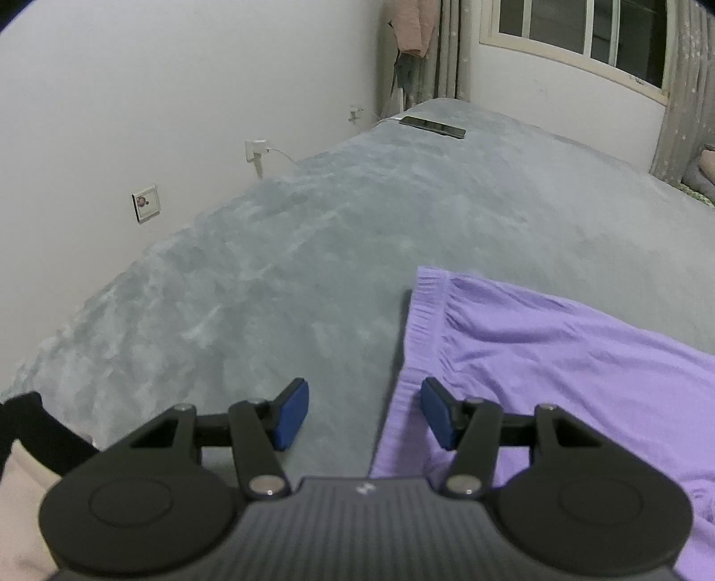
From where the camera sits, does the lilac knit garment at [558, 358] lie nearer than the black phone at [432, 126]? yes
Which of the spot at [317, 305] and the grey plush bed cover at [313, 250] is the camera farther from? the grey plush bed cover at [313, 250]
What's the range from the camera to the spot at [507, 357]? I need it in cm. 20.3cm
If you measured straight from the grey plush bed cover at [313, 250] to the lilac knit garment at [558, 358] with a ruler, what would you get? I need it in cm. 21.2cm
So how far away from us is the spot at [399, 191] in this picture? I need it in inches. 15.3in
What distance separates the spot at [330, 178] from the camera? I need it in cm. 40.5cm
